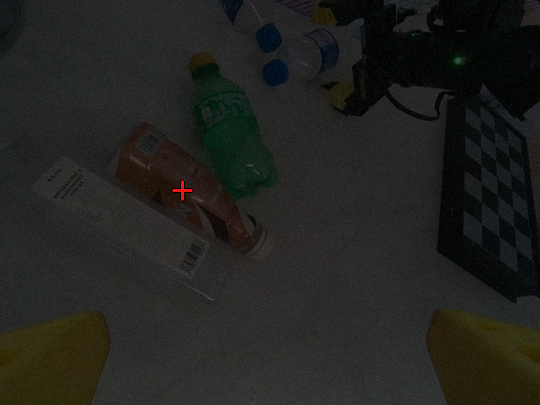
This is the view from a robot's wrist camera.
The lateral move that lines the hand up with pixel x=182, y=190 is 2.7 inches left.
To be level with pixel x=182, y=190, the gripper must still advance 7.2 inches.
